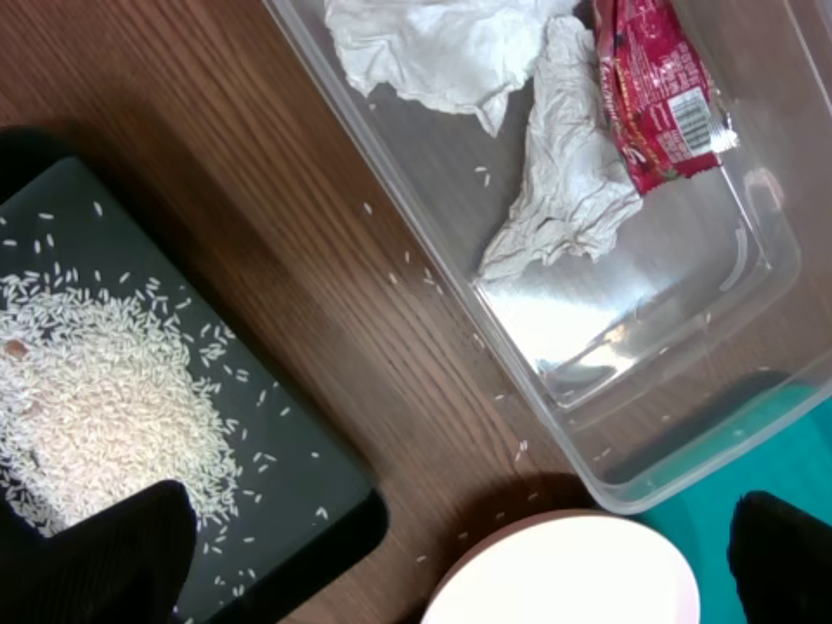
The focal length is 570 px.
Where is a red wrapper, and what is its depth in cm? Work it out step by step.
Position in the image: (657, 85)
Edge pixels: (605, 101), (705, 71)
Apparent size = √((705 − 605)² + (101 − 71)²) = 104 px
Physical size ≈ 5.4 cm
Depth = focal length × physical size ÷ apparent size = 570 × 5.4 ÷ 104 = 29.6 cm
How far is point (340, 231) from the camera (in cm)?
31.1
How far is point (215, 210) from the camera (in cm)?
30.0
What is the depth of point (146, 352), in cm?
30.5
